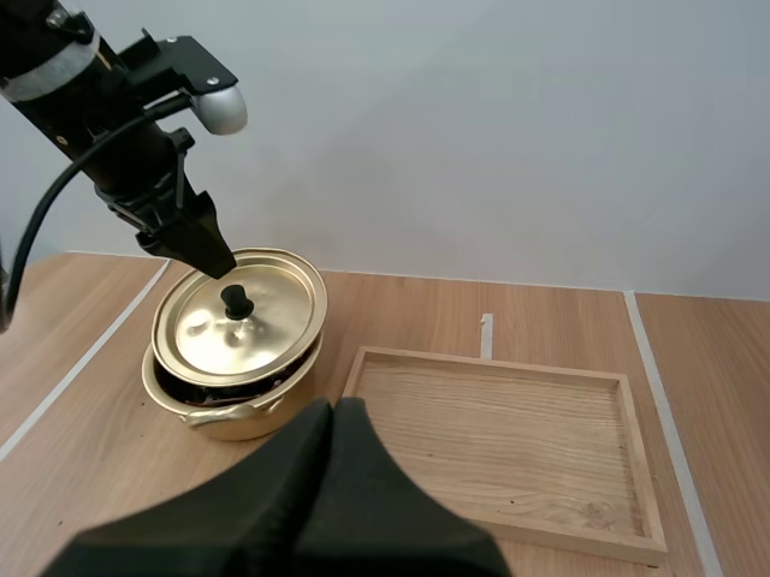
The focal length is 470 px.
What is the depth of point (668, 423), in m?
0.421
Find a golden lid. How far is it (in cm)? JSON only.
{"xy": [229, 331], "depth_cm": 43.5}
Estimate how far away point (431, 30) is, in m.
0.414
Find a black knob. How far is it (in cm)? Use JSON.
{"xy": [238, 307], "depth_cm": 43.7}
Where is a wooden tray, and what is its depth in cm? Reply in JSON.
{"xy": [527, 450], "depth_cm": 40.2}
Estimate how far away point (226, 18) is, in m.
0.439
